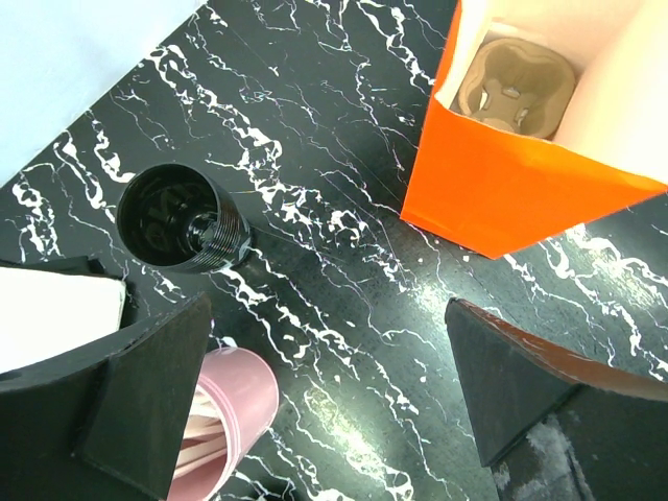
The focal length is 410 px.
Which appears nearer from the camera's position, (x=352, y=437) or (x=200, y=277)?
(x=352, y=437)

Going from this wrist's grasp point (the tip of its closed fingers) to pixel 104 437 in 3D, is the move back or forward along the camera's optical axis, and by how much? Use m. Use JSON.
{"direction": "back", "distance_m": 0.070}

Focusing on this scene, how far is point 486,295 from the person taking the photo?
17.08 inches

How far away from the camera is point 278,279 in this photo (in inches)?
17.91

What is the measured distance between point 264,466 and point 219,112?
404 millimetres

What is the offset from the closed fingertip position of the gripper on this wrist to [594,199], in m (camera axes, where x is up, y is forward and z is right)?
(0.047, 0.059, 0.136)

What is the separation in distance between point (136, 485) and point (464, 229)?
0.33 meters

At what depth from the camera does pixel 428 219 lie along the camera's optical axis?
15.52 inches

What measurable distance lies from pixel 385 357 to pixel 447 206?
18.9cm

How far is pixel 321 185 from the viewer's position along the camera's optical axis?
0.46 m

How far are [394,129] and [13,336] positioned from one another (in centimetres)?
47.4

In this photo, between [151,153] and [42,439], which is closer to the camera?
[42,439]

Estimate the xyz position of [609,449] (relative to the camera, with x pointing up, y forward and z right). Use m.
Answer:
(-0.031, 0.064, 0.044)

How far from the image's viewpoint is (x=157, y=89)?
19.49 inches

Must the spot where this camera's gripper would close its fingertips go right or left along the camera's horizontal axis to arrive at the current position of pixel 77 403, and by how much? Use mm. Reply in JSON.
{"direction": "left", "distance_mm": 43}

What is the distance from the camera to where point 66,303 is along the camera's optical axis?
1.441 ft

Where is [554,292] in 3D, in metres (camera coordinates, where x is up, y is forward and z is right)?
(-0.041, 0.428, 0.232)

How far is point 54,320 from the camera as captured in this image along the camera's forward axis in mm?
437

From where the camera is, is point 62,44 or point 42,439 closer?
point 42,439

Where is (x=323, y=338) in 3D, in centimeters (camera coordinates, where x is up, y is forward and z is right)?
(-9.2, 44.3, -1.4)

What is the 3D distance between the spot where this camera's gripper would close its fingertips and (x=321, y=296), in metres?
0.30

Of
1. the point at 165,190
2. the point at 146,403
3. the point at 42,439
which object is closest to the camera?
the point at 42,439

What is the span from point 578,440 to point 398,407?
0.38 m

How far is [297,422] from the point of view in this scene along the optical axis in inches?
17.11

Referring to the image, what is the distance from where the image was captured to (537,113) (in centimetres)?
42.8

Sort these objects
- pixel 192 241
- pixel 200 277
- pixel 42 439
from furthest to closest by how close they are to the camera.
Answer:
pixel 200 277
pixel 192 241
pixel 42 439

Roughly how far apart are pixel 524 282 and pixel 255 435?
31.2 centimetres
